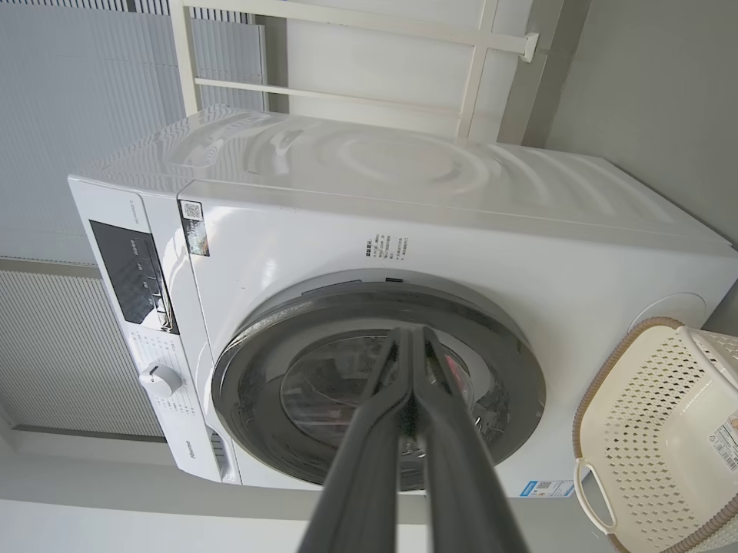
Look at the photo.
Question: What is the depth value of the spot at pixel (732, 329) (metres)?
Answer: 0.451 m.

Question: How far is the spot at pixel (344, 144) from me, looking through this camera (metres)?
Answer: 0.657 m.

Question: In this picture, how far from the camera is the spot at pixel (82, 55) (metres)?
Answer: 1.176 m.

Question: Which is closest to the camera between the spot at pixel (232, 365) and the spot at pixel (602, 48)?
Answer: The spot at pixel (232, 365).

